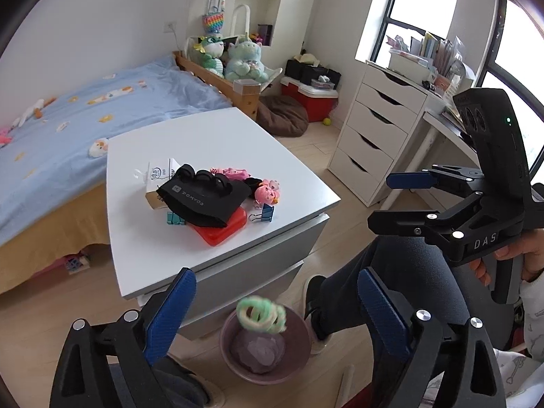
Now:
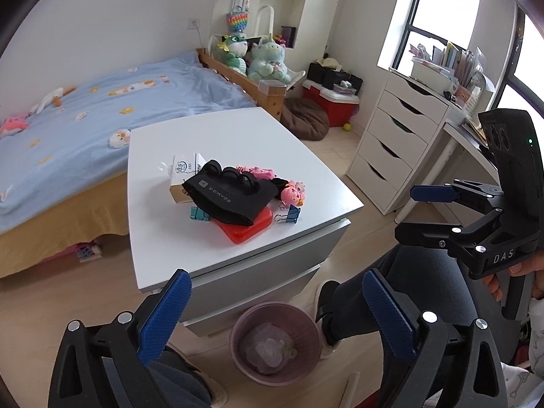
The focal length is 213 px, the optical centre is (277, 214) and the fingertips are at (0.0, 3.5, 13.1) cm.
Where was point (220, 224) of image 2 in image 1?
[195, 227]
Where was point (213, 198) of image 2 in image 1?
[186, 203]
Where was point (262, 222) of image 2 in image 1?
[236, 223]
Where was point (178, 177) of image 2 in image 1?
[153, 183]
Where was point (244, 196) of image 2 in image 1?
[217, 198]
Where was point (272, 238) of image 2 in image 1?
[247, 237]
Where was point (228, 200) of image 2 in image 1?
[201, 203]
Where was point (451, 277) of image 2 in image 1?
[436, 267]
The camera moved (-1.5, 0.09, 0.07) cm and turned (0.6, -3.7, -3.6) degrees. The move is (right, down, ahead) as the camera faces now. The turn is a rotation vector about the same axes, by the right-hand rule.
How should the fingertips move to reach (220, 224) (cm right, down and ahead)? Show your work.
In image 1: (195, 227)
Lens distortion: too large to triangulate
Estimated depth: about 24.6 cm
Right of the camera = (x - centre x) * depth / focal length = (220 - 277) * 24.6 / 213 = -6.6 cm
Down from the camera = (y - centre y) * depth / focal length = (224 - 214) * 24.6 / 213 = 1.2 cm
Offset = (right, down, depth) - fingertips = (-6.6, 1.2, 24.6) - (0.0, 3.5, 13.1) = (-6.6, -2.3, 11.5) cm
Would closing now pinch that exact spot? no
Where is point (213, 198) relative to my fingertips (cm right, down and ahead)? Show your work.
In image 1: (186, 203)
Lens distortion: too large to triangulate
Estimated depth: about 23.4 cm
Right of the camera: about -7.3 cm
Down from the camera: about -1.7 cm
Offset = (right, down, depth) - fingertips = (-7.3, -1.7, 23.4) - (0.0, 3.5, 13.1) = (-7.3, -5.2, 10.3) cm
Would closing now pinch that exact spot? no
